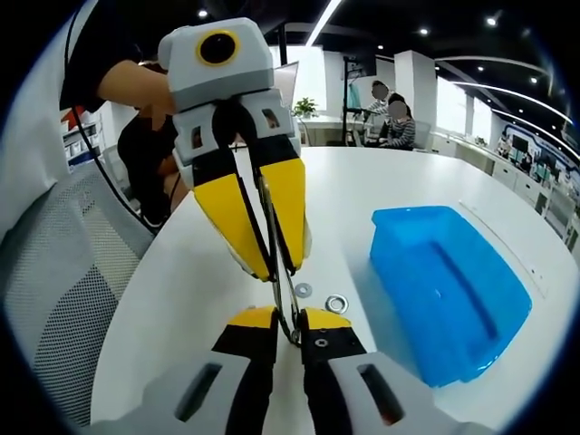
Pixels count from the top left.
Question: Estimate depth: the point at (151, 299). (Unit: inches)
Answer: Approx. 5.7 in

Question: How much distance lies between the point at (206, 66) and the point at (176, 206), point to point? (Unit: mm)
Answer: Approx. 777 mm

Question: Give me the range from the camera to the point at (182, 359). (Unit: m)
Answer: Approx. 0.100 m

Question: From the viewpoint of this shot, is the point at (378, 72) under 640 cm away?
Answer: Yes

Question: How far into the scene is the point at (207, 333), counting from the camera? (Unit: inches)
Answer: Approx. 4.9 in

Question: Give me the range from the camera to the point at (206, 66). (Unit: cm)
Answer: Approx. 8.6 cm

